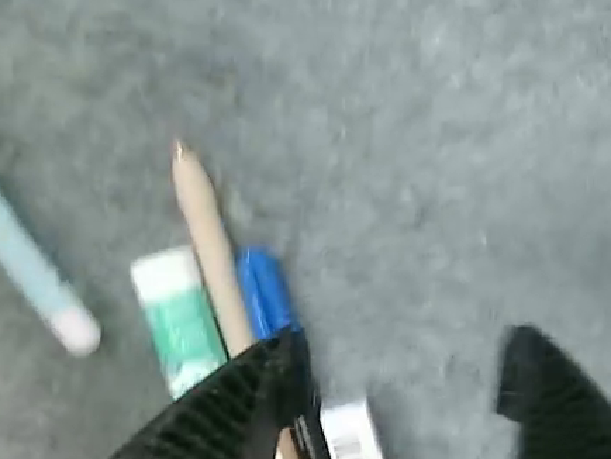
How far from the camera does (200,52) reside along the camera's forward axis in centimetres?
20.4

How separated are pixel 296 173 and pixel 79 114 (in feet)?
0.23

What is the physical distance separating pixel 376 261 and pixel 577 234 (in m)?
0.07

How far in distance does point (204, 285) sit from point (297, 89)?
0.07 meters

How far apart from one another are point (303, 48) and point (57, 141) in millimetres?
83

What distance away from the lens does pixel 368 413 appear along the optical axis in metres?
0.20

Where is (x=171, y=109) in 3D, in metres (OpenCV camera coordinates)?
(-0.042, -0.037, 0.206)

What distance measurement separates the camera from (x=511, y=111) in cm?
19.7

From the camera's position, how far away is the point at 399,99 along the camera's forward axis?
0.20m

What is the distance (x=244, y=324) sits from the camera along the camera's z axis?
0.20m

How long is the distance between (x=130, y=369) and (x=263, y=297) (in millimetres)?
53

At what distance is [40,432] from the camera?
0.22m

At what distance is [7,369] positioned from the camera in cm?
21.7

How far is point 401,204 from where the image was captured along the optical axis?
202 mm

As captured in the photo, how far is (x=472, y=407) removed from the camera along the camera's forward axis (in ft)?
0.67

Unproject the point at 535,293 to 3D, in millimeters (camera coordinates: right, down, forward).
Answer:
(74, 21, 200)

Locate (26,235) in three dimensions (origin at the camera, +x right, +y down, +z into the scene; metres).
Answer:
(-0.087, 0.002, 0.209)

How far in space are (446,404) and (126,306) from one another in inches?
4.33
